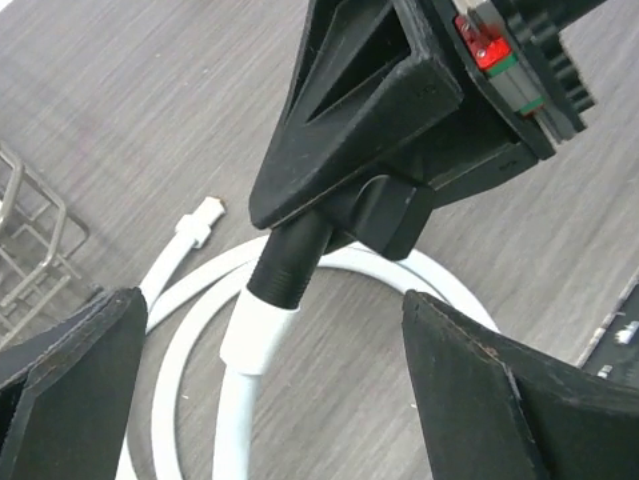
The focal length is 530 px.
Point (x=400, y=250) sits 15.9 centimetres from the camera.
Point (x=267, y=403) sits 31.8 centimetres from the camera.
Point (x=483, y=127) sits 16.6 centimetres from the camera.
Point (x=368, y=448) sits 29.4 centimetres from the camera.
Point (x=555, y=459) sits 7.2 centimetres from the camera.
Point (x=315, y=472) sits 29.4 centimetres from the camera.
